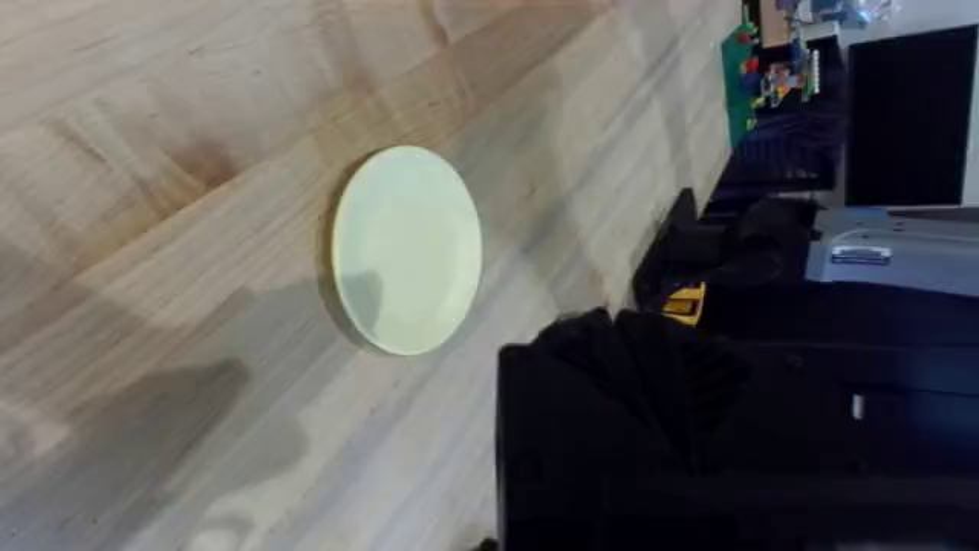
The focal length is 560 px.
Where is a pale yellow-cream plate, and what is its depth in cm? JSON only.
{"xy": [407, 250], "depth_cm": 31.0}
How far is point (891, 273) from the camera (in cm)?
50.0
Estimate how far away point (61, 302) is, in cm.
18.8
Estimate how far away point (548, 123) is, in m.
0.431
